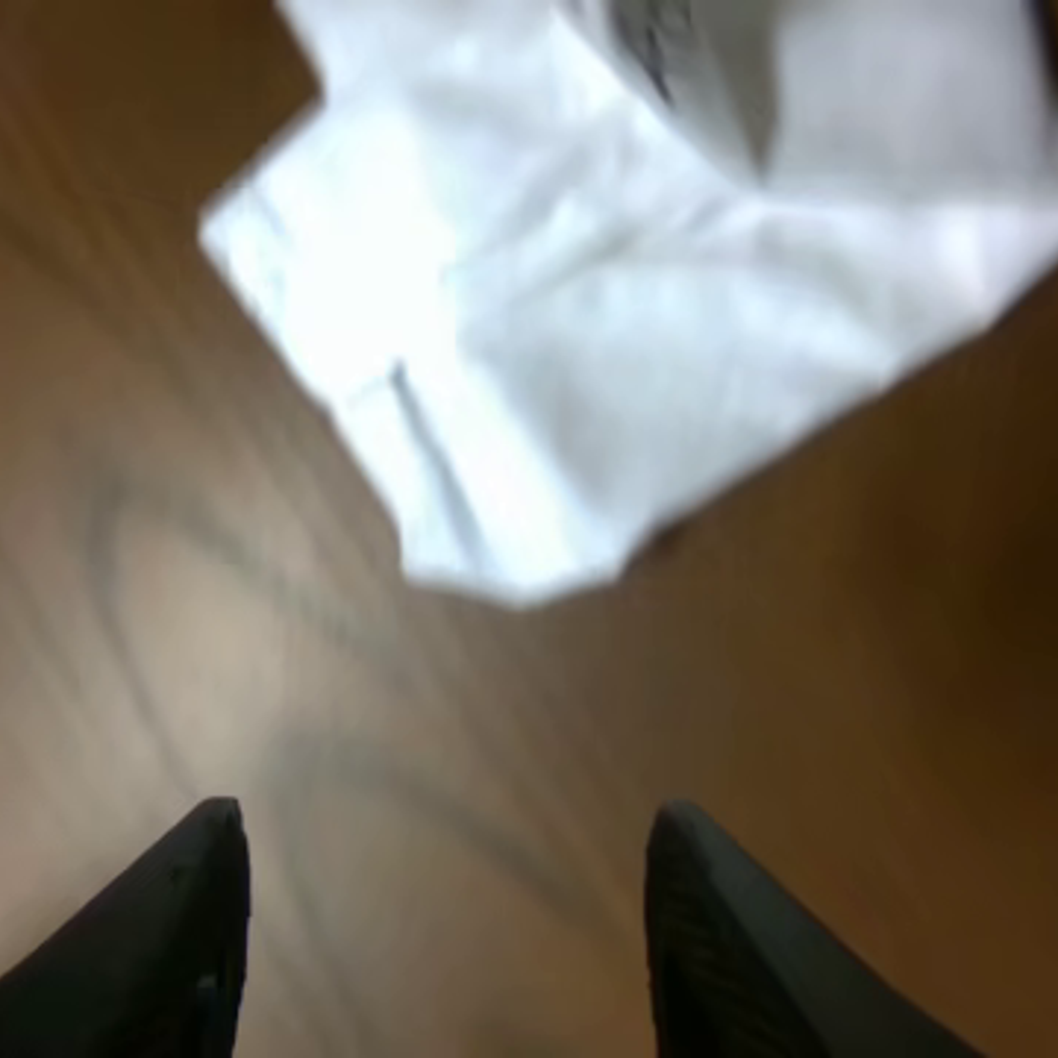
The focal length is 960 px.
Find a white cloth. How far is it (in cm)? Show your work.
Pixel: (577, 307)
Endpoints: (245, 302), (1012, 302)
Apparent size = 1012 - 245 = 767 px
True size: about 18.8 cm
Distance from the camera = focal length * true size / apparent size = 960 * 18.8 / 767 = 23.5 cm
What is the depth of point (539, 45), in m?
0.24
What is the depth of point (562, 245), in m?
0.24
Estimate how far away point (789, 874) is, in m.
0.24
